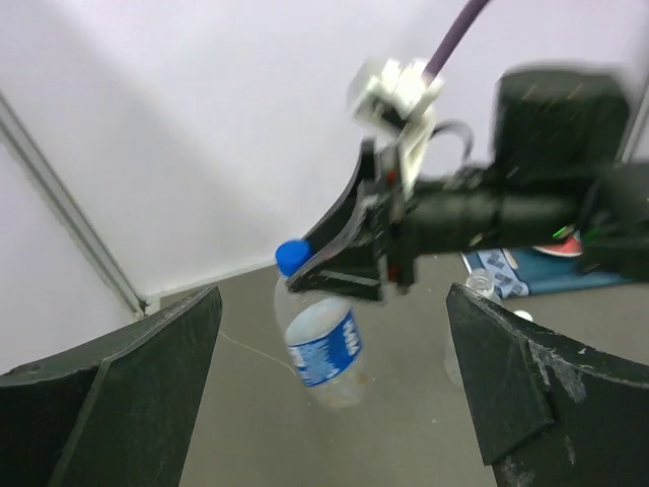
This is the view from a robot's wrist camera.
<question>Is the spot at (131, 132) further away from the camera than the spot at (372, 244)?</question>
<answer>Yes.</answer>
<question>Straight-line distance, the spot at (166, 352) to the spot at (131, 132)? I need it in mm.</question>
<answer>~649 millimetres</answer>
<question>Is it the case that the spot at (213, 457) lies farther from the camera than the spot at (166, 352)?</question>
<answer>Yes.</answer>
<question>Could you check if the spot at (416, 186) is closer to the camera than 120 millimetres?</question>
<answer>No.</answer>
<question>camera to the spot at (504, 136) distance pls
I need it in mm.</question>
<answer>I'd say 239 millimetres.</answer>
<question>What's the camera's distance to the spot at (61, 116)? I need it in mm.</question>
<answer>Looks like 607 millimetres.</answer>
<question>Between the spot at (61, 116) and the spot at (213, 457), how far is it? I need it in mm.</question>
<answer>Approximately 562 millimetres.</answer>
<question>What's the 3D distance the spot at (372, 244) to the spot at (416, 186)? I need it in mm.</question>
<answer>Looks like 52 millimetres.</answer>
